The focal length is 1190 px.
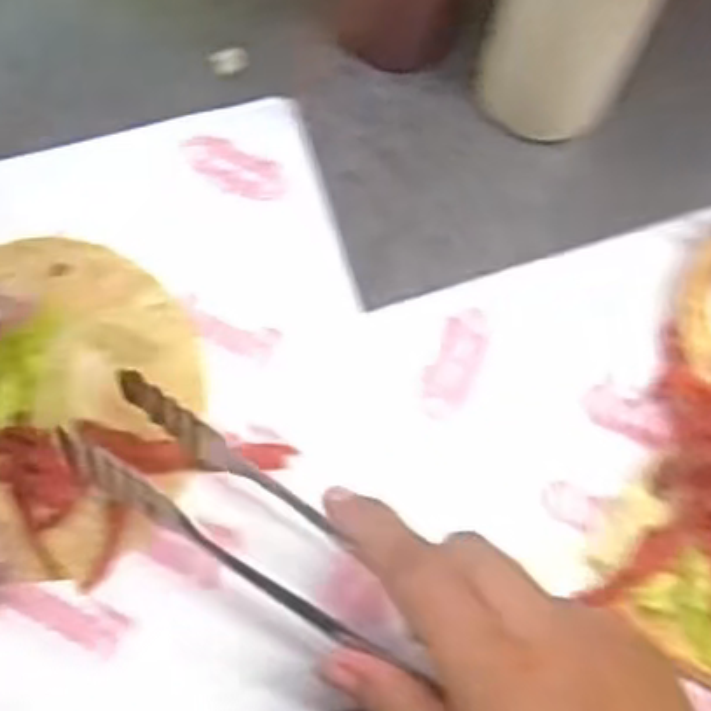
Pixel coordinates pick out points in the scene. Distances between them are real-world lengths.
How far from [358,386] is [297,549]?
7.4 centimetres

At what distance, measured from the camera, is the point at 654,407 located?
1.724 feet

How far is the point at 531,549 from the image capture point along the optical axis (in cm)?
51.3

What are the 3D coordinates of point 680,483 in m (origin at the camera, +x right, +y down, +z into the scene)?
(0.123, 0.047, 0.492)

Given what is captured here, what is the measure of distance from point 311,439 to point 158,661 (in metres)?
0.11

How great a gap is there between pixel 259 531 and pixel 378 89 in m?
0.22

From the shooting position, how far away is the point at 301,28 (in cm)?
58.5

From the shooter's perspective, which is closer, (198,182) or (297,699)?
(297,699)

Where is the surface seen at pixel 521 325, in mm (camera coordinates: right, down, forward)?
(71, -14, 535)

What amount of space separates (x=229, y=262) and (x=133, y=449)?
3.79 inches

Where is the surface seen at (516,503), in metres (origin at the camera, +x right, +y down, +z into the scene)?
(0.064, 0.060, 0.517)

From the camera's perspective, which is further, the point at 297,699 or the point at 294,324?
the point at 294,324

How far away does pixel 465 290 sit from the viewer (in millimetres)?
538

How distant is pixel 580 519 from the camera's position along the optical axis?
20.26 inches

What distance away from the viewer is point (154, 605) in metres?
0.48

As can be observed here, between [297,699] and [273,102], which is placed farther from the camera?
[273,102]

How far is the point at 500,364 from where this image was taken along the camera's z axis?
530 mm

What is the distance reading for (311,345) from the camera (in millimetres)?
524

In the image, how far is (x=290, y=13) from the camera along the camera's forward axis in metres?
0.59

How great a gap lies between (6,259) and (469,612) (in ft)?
0.84

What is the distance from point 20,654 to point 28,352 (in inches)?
4.77
